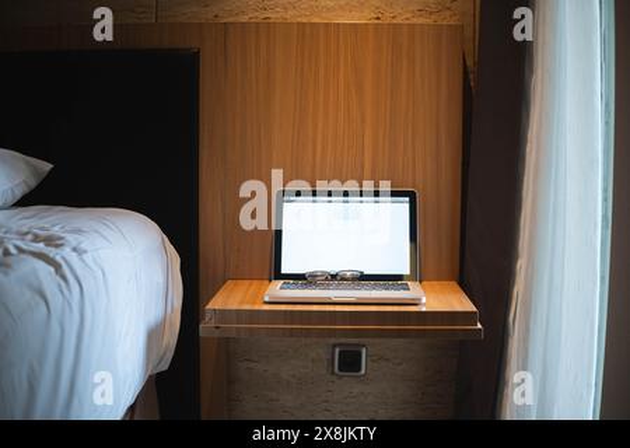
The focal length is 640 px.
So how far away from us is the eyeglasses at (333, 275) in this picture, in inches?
55.5 in or so.
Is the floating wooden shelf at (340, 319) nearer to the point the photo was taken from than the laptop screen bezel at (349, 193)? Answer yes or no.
Yes
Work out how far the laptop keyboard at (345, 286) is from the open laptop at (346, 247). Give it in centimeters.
~11.2 cm
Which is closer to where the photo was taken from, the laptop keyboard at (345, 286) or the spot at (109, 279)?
The spot at (109, 279) is closer to the camera.
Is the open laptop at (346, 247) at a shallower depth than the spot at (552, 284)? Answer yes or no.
No
